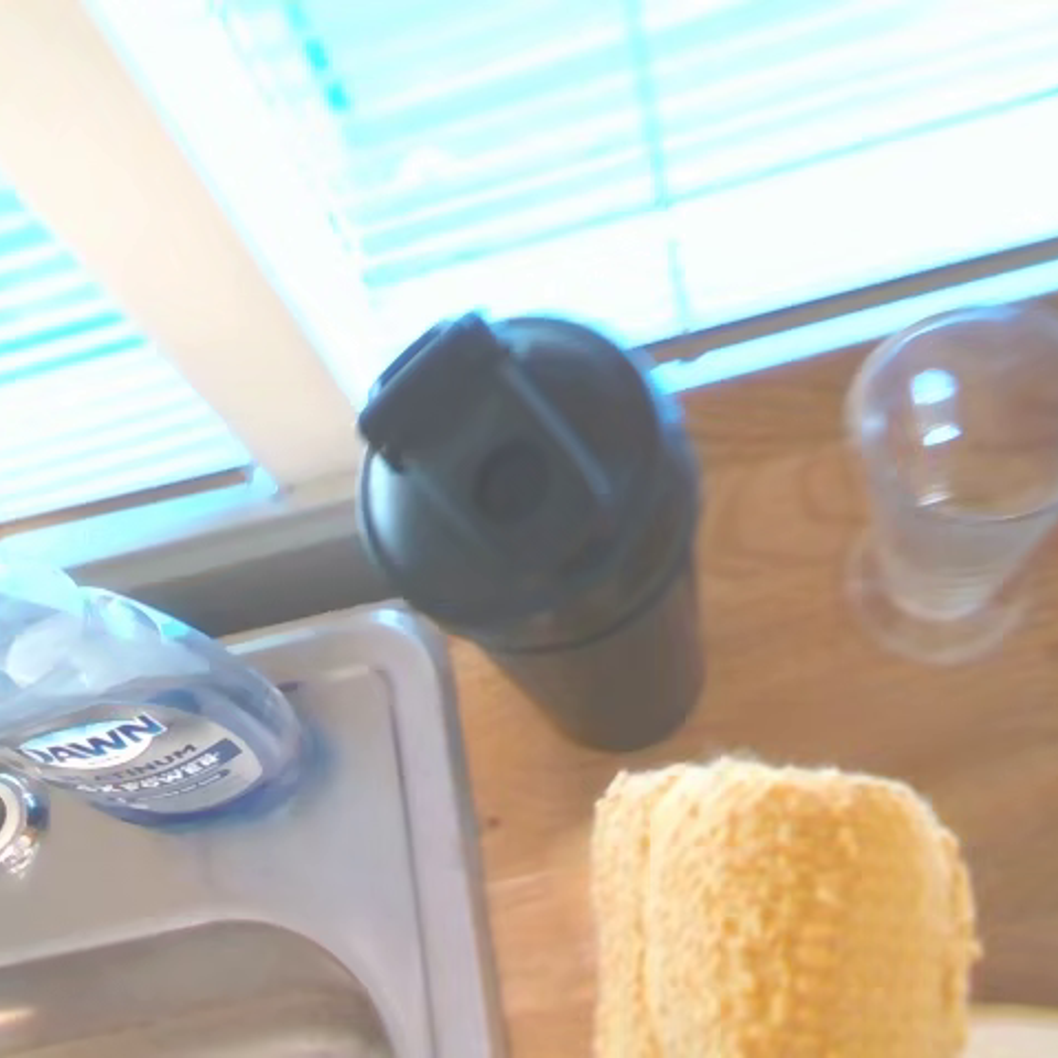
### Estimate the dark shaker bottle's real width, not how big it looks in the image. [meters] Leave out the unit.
0.095

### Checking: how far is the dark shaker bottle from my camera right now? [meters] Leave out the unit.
0.343

